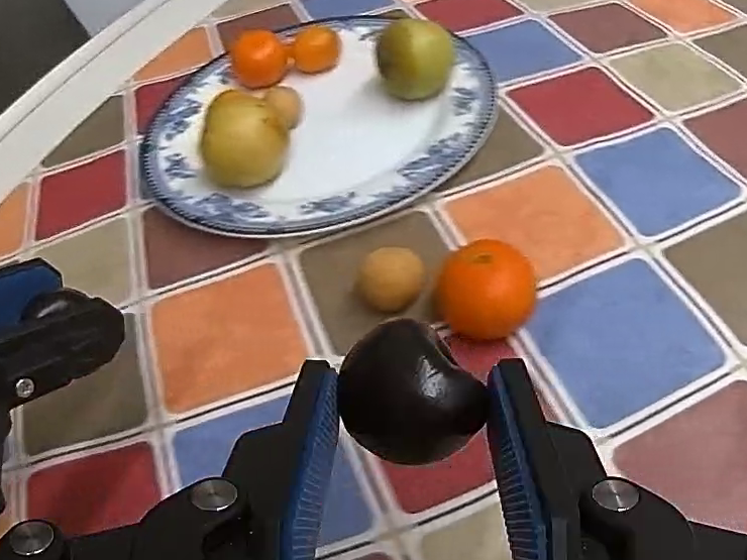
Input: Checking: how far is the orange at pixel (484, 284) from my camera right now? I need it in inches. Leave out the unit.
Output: 9.2
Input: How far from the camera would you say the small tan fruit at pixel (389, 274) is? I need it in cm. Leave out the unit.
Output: 25.3
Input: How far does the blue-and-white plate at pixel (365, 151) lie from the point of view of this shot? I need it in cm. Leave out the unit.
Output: 34.2
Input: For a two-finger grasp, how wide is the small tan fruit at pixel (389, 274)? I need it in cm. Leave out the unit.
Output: 2.8
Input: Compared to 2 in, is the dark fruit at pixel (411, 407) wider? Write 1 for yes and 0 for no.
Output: 0
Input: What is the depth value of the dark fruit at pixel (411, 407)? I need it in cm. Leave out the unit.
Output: 10.4
